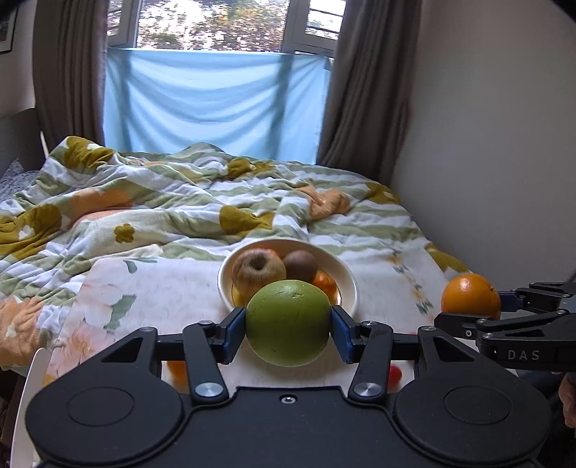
### Say whether the spot at [135, 159] is located less than 150 centimetres from the camera that shot this.
[A] Yes [B] No
[A] Yes

### The spot at [354, 160]: less than 80 centimetres from camera?
[A] No [B] Yes
[A] No

### closer one? the green apple at [288, 322] / the white bowl at [349, 284]
[A] the green apple [B] the white bowl
[A] the green apple

### Please verify whether the lens is less than 10 centimetres from the spot at [275, 367].
[A] No [B] Yes
[A] No

